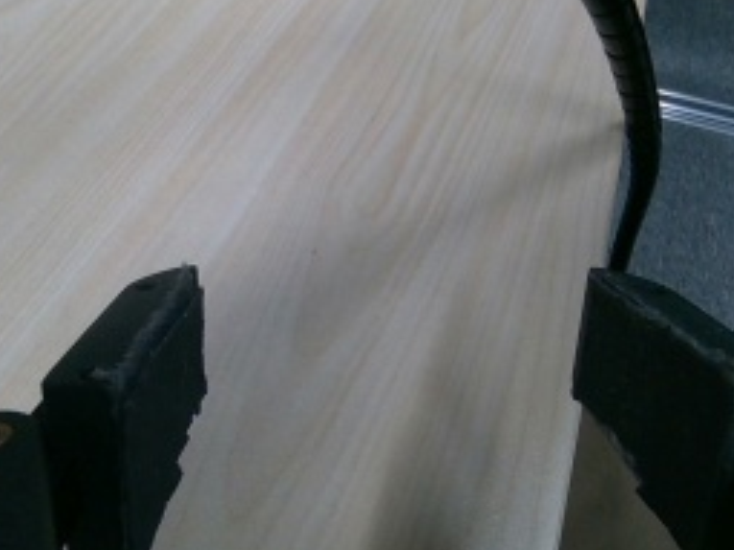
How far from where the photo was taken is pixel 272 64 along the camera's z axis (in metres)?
0.23

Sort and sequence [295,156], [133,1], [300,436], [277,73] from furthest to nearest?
[133,1] → [277,73] → [295,156] → [300,436]

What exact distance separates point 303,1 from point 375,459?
19.6cm

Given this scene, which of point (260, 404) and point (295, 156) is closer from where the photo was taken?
point (260, 404)

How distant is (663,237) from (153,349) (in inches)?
42.58

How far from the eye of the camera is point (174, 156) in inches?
7.92

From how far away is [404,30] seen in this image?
249 mm

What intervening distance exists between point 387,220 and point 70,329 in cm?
9.5

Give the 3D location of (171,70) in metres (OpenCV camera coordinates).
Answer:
(-0.073, -0.076, 0.227)

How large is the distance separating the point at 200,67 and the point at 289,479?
15.8 cm

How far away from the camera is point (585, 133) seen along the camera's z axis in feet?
0.71

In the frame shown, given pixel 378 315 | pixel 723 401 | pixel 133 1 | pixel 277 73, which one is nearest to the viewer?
pixel 723 401

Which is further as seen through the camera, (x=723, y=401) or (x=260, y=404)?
(x=260, y=404)

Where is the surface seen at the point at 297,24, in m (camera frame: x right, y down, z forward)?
(-0.028, -0.101, 0.248)

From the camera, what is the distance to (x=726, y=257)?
1010mm

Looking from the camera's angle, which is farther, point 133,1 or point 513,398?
point 133,1

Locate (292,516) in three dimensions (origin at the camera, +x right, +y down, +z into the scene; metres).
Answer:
(-0.017, 0.053, 0.137)

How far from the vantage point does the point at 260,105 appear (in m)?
0.22

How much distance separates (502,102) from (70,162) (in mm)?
150

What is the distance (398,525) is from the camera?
13.7cm

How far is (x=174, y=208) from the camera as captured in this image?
0.19 metres

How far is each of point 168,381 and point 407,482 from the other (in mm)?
78

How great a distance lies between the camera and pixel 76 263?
0.570 ft
